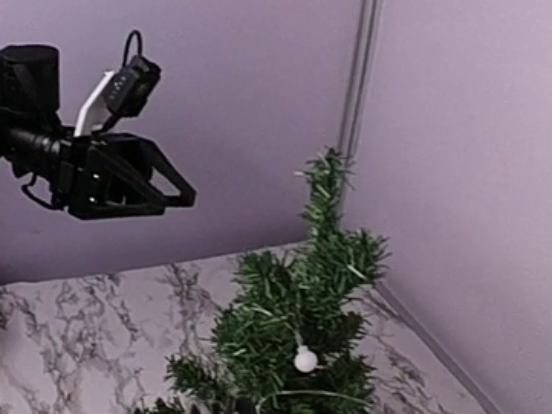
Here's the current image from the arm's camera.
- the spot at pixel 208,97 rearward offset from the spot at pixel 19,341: 14.8 cm
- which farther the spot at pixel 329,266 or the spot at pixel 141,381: The spot at pixel 141,381
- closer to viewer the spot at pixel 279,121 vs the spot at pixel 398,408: The spot at pixel 398,408
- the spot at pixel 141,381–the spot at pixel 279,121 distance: 54.4 cm
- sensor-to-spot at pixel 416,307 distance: 97.8 cm
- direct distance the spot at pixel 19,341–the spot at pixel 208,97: 53.4 cm
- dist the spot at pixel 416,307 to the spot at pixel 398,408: 25.1 cm
